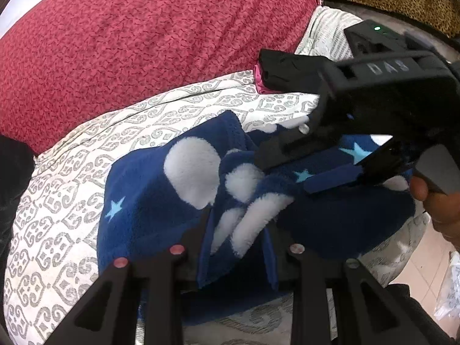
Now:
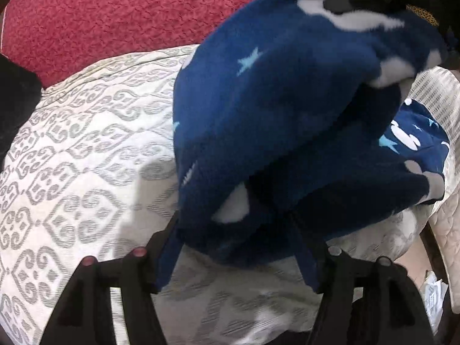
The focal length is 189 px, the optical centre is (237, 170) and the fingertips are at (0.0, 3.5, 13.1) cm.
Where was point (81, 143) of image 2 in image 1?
[72, 214]
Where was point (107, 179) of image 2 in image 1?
[95, 248]
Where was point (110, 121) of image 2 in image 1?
[93, 191]
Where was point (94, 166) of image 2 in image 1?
[84, 236]
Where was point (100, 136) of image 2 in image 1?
[86, 206]
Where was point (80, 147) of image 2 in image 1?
[72, 217]
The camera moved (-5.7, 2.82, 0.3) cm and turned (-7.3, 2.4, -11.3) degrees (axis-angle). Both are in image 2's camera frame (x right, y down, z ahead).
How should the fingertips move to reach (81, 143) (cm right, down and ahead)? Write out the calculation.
Same point in image 1: (72, 214)
Lens distortion: too large to triangulate
Estimated depth ≈ 19.7 cm
Right of the camera ≈ -22.2 cm
Down from the camera ≈ -3.7 cm
Offset = (right, down, depth) - fingertips = (-22.2, -3.7, 19.7) - (0.0, 3.5, 13.1) = (-22.2, -7.2, 6.6) cm
Is that point where the fingertips would close? no
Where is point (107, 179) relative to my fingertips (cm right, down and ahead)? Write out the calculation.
Same point in image 1: (95, 248)
Lens distortion: too large to triangulate
Estimated depth ≈ 16.6 cm
Right of the camera ≈ -13.9 cm
Down from the camera ≈ 1.0 cm
Offset = (right, down, depth) - fingertips = (-13.9, 1.0, 16.6) - (0.0, 3.5, 13.1) = (-13.9, -2.5, 3.5) cm
Is that point where the fingertips would close? no
